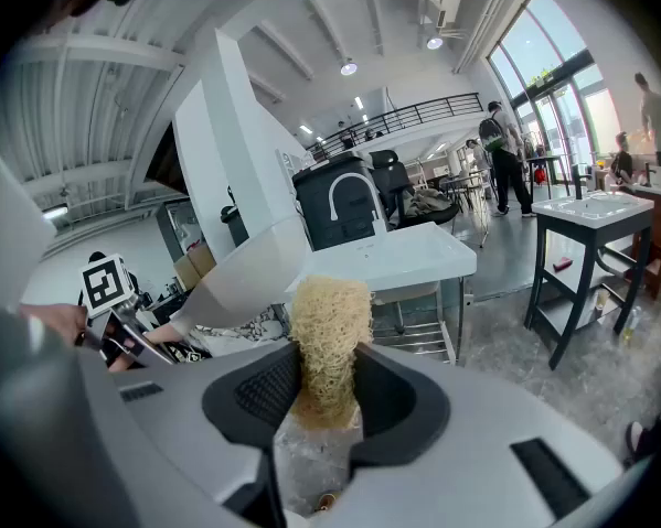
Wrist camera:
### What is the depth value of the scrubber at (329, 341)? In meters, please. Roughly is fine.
Roughly 0.10 m

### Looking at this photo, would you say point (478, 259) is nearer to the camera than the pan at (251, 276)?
No

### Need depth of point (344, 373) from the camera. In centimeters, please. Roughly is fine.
Roughly 9 cm

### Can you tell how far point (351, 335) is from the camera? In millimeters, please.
Roughly 97 mm

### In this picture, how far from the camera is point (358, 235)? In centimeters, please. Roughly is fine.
Roughly 111 cm

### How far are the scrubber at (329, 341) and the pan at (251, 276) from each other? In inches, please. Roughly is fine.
Roughly 6 in

